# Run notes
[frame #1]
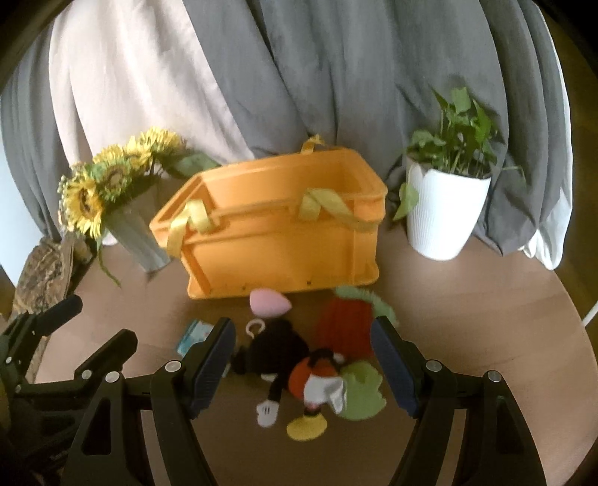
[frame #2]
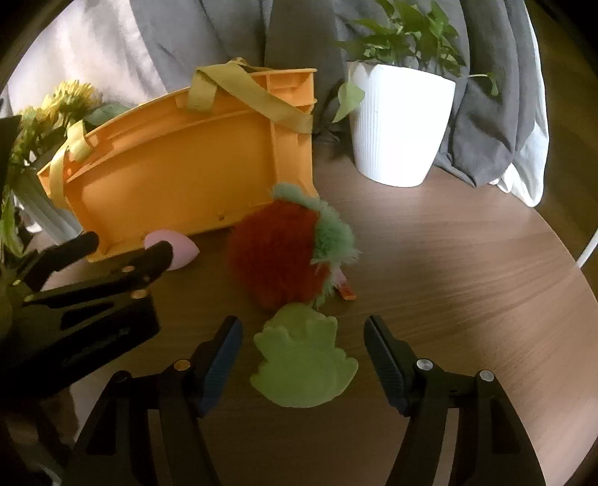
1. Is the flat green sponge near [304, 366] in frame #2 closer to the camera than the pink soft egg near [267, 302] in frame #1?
yep
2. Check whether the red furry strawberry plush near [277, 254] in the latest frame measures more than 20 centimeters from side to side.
nope
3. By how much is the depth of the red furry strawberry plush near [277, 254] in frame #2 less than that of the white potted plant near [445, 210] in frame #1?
13.7 centimeters
